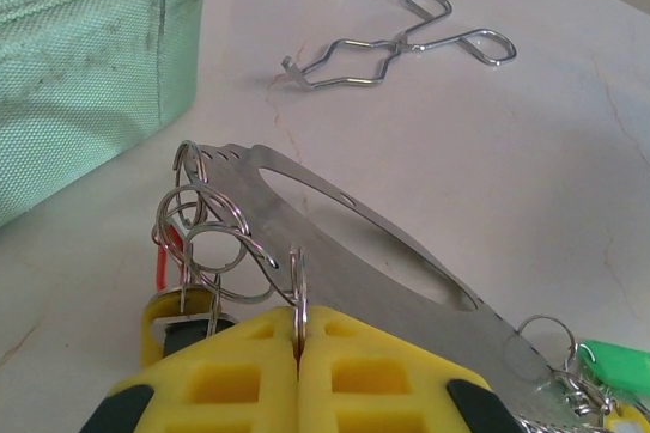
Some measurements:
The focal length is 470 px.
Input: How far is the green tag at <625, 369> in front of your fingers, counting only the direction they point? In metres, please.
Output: 0.069 metres.
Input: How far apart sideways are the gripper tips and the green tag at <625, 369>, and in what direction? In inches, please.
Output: 5.4 inches to the right to line up with the green tag at <625, 369>.
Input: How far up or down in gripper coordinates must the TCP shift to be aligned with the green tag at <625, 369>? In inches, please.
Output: The up/down move of the end effector in its own frame that lines it up with the green tag at <625, 369> is 3.6 inches down.
